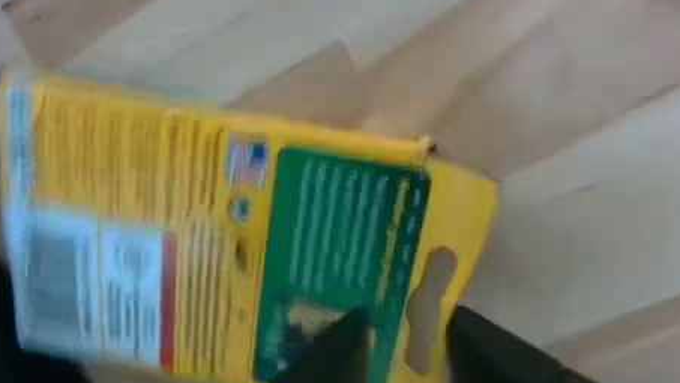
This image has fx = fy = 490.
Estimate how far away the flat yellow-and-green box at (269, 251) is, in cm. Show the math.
Real size ≈ 12.3 cm
Endpoints: (2, 186), (458, 298)
Size in pixels = √((458 − 2)² + (298 − 186)²) = 470 px
Depth = focal length × real size ÷ size in pixels = 490 × 12.3 ÷ 470 = 12.8 cm
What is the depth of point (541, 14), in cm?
10.1
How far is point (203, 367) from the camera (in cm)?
13.4
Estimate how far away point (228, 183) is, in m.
0.116
